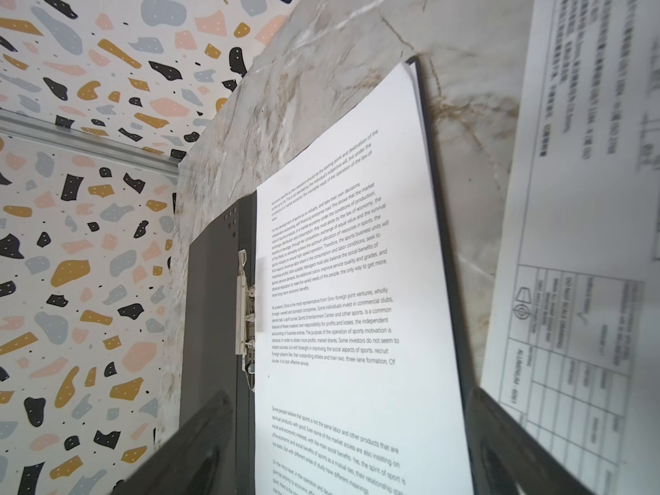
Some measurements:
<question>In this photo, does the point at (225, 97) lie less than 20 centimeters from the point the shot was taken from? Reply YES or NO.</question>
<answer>NO</answer>
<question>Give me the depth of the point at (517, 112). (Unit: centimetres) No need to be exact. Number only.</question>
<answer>12</answer>
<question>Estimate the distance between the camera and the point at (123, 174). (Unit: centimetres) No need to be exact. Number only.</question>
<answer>66</answer>
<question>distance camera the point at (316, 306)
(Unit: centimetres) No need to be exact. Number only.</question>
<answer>22</answer>
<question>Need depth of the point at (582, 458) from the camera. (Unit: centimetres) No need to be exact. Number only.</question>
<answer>9</answer>
